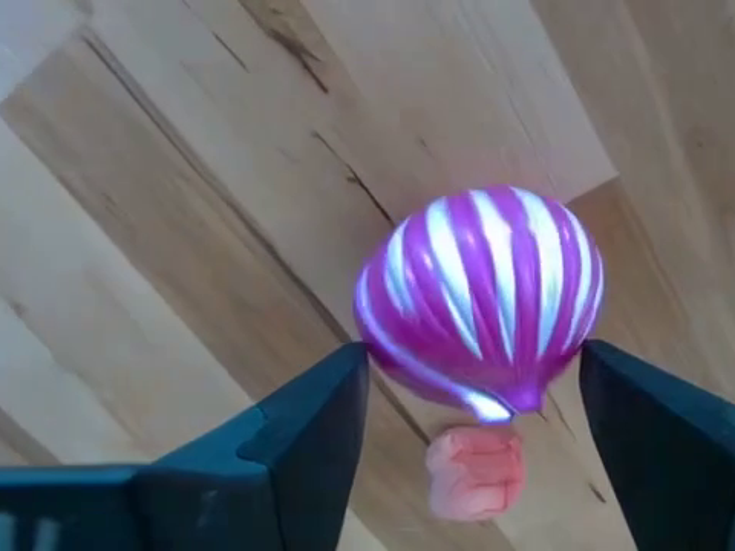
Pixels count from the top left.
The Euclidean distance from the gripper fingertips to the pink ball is 2.4 cm.
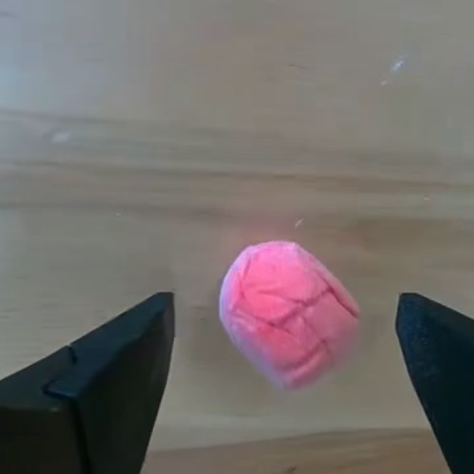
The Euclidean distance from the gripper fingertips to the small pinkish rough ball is 2.4 cm.
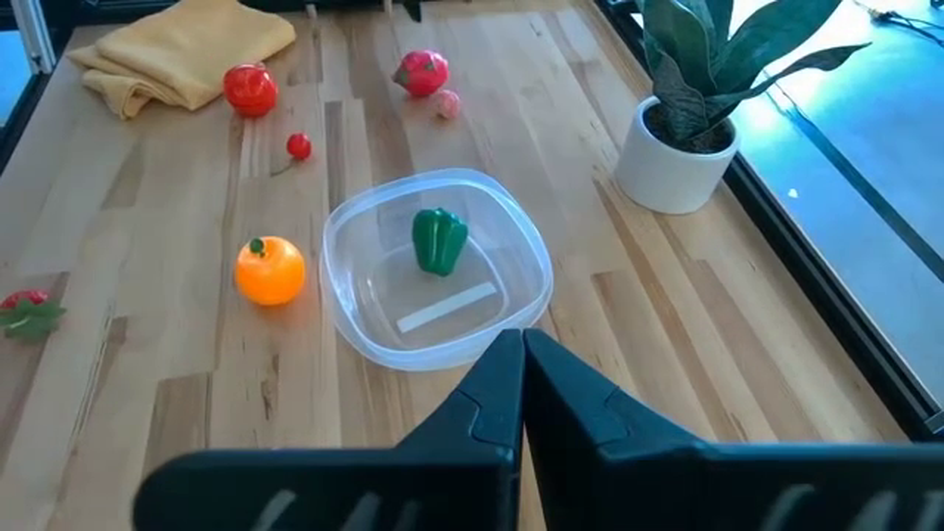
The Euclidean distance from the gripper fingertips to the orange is 31.5 cm.
